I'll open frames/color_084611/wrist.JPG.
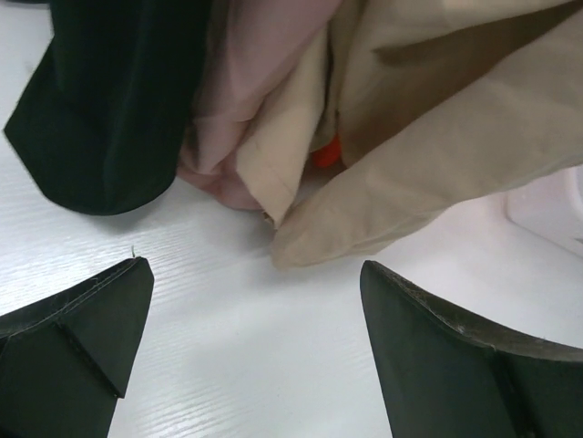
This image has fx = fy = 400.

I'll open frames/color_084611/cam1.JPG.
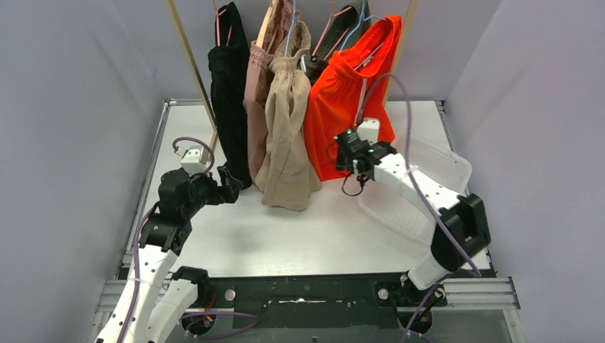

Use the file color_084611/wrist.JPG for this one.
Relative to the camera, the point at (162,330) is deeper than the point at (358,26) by 9.5 cm.
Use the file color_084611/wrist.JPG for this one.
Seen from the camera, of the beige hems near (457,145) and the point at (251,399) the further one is the point at (251,399).
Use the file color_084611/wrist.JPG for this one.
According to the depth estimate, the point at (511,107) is 16.5 cm from the camera.
